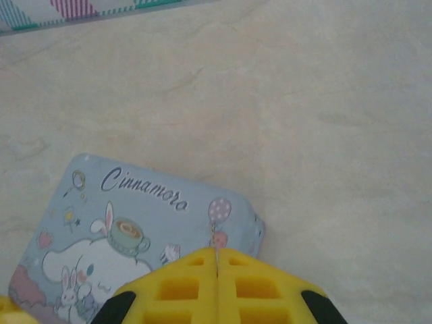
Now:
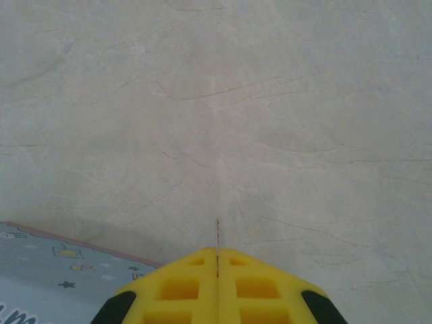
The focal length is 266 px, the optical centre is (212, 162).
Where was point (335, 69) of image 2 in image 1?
[375, 76]
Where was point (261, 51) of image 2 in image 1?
[323, 67]
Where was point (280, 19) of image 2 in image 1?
[336, 48]
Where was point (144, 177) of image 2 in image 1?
[241, 141]
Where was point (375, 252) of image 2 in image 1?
[402, 189]
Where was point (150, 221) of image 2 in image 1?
[243, 166]
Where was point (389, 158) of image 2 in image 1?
[414, 130]
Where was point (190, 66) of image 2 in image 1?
[275, 78]
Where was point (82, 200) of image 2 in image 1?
[201, 155]
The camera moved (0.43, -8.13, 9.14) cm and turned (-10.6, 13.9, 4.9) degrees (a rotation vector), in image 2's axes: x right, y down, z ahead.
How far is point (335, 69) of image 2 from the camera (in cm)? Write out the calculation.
In image 1: (375, 76)
Lens distortion: small
Without the rotation = (375, 76) rotated by (10.6, -13.9, -4.9) degrees = (296, 19)
Parallax in y = 19 - 69 = -50 px
Pixels from centre = 19 - 162 = -143 px
Depth = (focal length · move down - pixels from centre · move ahead) / parallax = (266 · (-8.13) - (-143) · 9.14) / (-50) = (-2162.58 - (-1307.02)) / (-50) = -855.56 / (-50) = 17.1 cm
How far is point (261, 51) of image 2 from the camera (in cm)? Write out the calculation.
In image 1: (323, 67)
Lens distortion: small
Without the rotation = (323, 67) rotated by (10.6, -13.9, -4.9) degrees = (249, 9)
Parallax in y = 9 - 51 = -42 px
Pixels from centre = 9 - 162 = -153 px
Depth = (focal length · move down - pixels from centre · move ahead) / parallax = (266 · (-8.13) - (-153) · 9.14) / (-42) = (-2162.58 - (-1398.42)) / (-42) = -764.16 / (-42) = 18.2 cm
